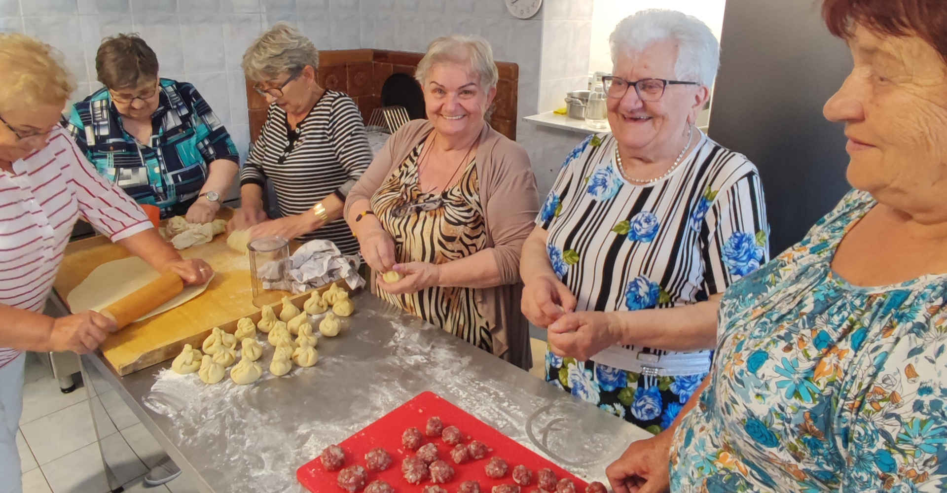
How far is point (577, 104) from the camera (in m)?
3.271
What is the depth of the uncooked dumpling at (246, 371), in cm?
142.0
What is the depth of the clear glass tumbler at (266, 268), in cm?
175.9
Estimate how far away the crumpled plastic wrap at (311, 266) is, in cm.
184.8
